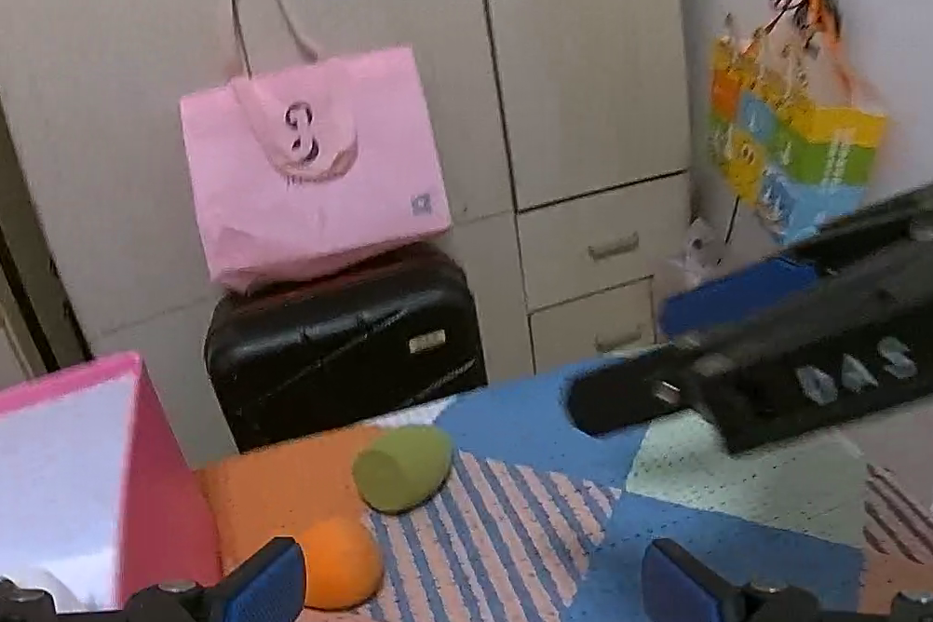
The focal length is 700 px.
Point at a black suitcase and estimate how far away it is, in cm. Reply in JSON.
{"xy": [385, 335], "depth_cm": 84.1}
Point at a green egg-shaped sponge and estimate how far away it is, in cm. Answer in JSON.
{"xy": [400, 470], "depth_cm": 33.0}
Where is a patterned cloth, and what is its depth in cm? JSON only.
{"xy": [508, 621], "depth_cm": 28.0}
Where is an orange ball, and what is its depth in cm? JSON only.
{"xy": [344, 562], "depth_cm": 28.5}
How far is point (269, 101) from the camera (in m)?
0.80
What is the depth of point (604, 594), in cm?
28.3
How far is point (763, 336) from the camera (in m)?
0.13
